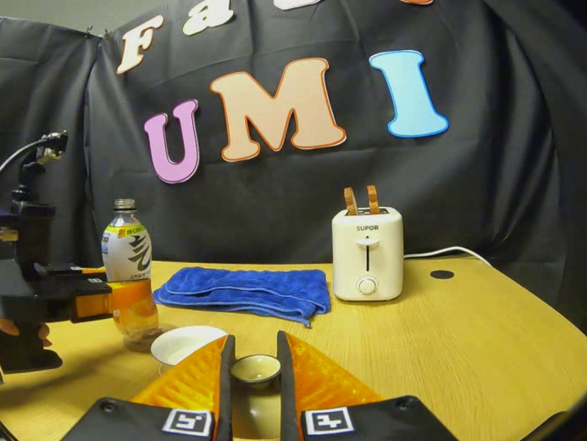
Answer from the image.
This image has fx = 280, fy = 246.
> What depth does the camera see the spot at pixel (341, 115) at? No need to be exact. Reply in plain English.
71 cm.
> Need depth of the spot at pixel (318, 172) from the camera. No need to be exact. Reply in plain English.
I'd estimate 76 cm.
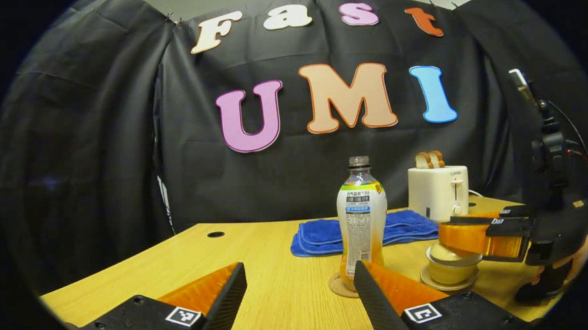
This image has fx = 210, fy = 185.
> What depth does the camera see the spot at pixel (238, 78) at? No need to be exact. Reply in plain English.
78 cm.
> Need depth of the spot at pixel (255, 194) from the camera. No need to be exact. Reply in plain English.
I'd estimate 76 cm.
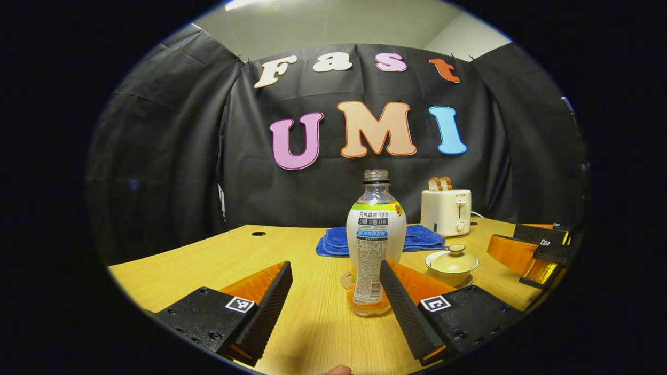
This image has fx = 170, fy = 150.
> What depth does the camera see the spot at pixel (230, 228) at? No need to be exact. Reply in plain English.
69 cm.
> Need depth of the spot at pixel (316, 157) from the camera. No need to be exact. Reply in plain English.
I'd estimate 76 cm.
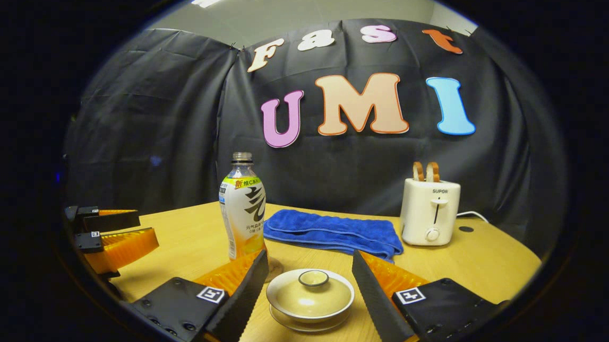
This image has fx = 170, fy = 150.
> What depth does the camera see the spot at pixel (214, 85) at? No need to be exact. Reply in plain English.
103 cm.
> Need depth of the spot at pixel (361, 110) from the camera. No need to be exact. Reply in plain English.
I'd estimate 64 cm.
